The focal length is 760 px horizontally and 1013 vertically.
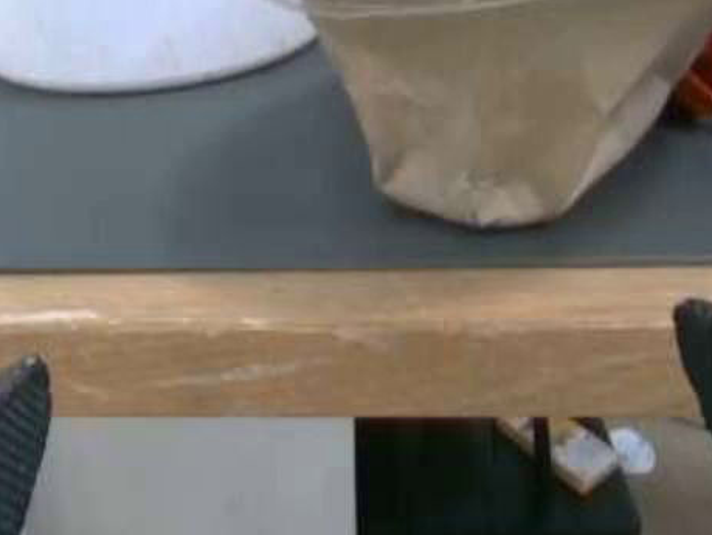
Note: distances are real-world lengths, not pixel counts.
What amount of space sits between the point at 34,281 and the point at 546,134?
14.2 centimetres

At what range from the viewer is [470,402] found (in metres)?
0.197

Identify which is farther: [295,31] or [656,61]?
[295,31]

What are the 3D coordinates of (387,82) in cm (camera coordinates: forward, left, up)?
(20.2, -0.8, 3.7)

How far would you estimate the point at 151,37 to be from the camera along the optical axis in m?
0.319

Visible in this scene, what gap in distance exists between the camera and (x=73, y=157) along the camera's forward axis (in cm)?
27.2

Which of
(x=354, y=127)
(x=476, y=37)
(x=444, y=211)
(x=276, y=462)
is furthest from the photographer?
(x=276, y=462)

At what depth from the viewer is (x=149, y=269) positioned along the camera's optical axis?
0.209 metres

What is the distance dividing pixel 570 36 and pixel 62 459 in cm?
101.0

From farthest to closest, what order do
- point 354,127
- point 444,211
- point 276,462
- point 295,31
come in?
point 276,462 > point 295,31 > point 354,127 > point 444,211

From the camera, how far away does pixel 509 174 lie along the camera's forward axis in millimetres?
211

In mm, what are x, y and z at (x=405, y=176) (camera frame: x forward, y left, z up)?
(224, -14, 20)

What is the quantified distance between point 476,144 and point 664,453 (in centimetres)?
135.0

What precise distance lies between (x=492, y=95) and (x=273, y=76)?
0.174 meters

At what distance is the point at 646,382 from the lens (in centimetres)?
19.6

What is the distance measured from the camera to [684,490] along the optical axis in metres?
1.339

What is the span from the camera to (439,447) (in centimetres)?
131.9

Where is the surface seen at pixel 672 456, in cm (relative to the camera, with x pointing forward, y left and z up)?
(141.0, -56.9, -25.7)

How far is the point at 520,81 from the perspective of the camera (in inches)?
7.41

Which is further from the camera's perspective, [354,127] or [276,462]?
[276,462]

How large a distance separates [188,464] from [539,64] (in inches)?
36.78

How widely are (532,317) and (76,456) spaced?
974 mm

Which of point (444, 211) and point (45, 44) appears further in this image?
point (45, 44)
